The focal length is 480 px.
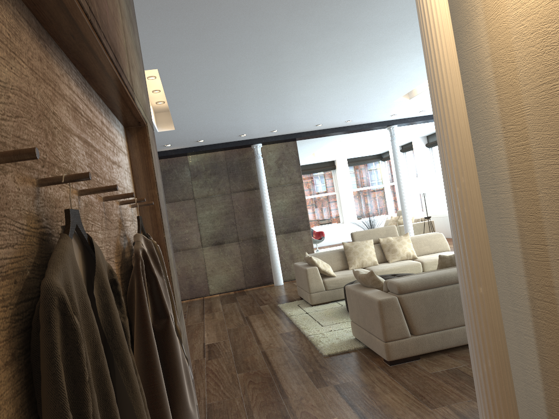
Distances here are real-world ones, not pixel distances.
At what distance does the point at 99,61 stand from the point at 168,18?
7.79 ft

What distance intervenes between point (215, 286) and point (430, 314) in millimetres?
6276

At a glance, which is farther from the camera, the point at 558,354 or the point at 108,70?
the point at 558,354

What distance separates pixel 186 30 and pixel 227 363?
3247 millimetres

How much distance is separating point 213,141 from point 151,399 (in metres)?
8.02

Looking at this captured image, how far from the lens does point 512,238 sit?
2.57 m

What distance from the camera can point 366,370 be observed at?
13.7 ft

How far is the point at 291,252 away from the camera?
10160 millimetres

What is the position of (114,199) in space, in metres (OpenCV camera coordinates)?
(-0.51, -0.03, 1.50)

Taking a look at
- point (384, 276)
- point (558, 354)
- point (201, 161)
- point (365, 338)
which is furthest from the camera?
point (201, 161)

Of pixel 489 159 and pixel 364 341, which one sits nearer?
pixel 489 159

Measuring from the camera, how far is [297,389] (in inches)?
157

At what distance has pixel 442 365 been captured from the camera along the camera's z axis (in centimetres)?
400

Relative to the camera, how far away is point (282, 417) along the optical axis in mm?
3493

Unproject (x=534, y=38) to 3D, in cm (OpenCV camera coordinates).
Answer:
(115, -77, 219)

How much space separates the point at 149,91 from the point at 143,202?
15.2 ft

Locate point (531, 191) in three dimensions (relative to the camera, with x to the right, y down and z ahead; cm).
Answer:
(123, -9, 236)

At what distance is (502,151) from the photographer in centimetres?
254

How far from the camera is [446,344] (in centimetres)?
425

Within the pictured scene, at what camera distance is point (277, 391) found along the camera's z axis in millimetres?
4022

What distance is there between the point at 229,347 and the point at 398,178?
6.05m

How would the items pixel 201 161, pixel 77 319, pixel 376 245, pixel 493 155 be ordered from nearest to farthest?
pixel 77 319 → pixel 493 155 → pixel 376 245 → pixel 201 161

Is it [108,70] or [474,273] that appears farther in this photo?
[474,273]
